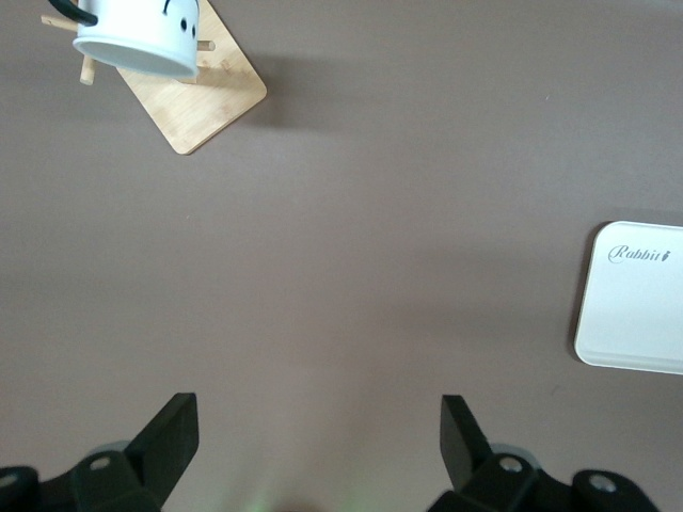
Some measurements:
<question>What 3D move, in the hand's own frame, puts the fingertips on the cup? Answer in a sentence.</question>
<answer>My fingers reach the cup once I move 14.2 cm left, 21.8 cm up and 16.5 cm forward.</answer>
